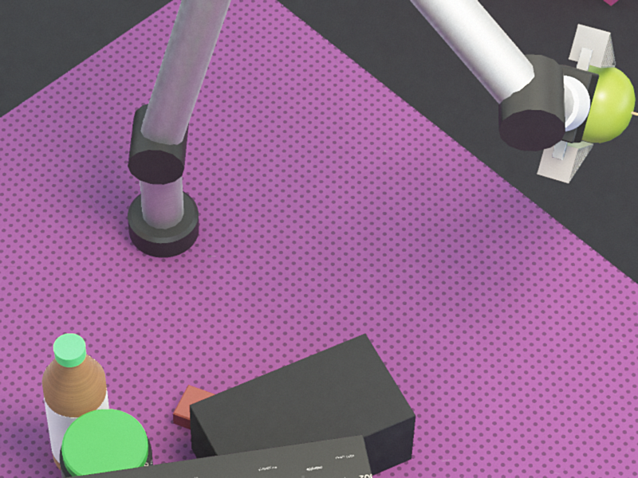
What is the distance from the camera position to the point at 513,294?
2.421 metres

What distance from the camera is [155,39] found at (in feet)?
8.622

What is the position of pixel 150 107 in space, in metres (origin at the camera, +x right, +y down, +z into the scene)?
(-0.172, -0.133, 2.280)

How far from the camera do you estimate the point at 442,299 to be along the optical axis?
241.5cm

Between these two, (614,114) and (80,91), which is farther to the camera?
(80,91)

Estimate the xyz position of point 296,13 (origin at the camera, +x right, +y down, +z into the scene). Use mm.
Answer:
(-38, -380, 3777)

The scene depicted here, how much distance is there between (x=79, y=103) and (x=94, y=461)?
1.875ft

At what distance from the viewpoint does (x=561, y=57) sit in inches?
146.85

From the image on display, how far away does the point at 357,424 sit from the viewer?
87.39 inches

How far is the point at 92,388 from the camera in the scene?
2.168 metres

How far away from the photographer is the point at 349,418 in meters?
2.223

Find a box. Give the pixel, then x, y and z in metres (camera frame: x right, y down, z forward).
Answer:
[311,408], at (-0.008, 0.169, 2.230)

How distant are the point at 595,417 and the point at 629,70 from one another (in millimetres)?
1479

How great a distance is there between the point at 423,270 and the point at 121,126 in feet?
1.286

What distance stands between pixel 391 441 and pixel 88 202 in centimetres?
47.4

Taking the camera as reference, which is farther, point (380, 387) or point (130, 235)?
point (130, 235)

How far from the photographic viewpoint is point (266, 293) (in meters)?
2.416

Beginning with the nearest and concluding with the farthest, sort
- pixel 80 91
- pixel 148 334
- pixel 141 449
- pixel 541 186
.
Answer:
pixel 141 449 < pixel 148 334 < pixel 80 91 < pixel 541 186
